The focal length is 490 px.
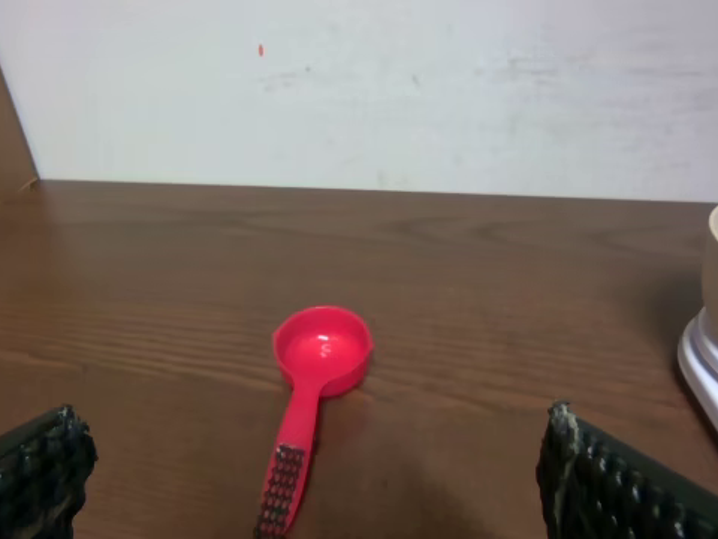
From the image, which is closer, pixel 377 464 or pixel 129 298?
pixel 377 464

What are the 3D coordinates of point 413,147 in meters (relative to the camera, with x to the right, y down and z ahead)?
(0.064, -0.146, 0.590)

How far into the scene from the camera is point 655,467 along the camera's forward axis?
0.077 metres

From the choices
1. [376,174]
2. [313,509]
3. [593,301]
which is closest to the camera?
[313,509]

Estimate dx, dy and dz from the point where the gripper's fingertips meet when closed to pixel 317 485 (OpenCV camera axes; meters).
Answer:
(-0.014, 0.085, 0.170)

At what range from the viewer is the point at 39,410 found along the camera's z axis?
0.997 ft

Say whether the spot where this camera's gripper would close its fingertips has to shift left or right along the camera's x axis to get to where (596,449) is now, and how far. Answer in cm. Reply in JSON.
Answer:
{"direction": "right", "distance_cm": 4.9}

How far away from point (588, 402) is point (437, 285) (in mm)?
154

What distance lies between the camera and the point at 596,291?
427 millimetres

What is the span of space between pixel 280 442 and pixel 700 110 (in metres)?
0.554

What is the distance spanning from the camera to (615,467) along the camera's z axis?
0.080 m

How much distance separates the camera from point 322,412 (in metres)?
0.309

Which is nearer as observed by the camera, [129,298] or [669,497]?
[669,497]

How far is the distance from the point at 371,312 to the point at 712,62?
1.437 feet

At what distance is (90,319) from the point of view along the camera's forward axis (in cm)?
38.7

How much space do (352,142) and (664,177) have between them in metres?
0.360

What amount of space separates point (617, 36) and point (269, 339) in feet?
1.511

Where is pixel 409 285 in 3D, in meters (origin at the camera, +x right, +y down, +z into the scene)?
(0.043, 0.014, 0.433)

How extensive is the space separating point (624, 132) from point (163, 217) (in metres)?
0.528

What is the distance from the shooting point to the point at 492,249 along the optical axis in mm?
487

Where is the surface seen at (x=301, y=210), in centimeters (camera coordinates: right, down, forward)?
(-6.8, -6.9, 56.5)

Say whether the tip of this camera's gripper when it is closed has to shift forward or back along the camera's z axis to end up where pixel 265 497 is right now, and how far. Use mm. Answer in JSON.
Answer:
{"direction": "forward", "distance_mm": 154}

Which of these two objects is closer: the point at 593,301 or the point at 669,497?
the point at 669,497

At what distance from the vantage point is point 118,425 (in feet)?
0.970

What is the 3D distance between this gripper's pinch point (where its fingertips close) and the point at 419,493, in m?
0.193

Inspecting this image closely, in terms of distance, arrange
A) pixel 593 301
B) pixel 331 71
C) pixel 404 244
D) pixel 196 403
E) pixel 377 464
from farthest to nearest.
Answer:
pixel 331 71 → pixel 404 244 → pixel 593 301 → pixel 196 403 → pixel 377 464

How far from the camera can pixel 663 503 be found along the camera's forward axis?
0.070m
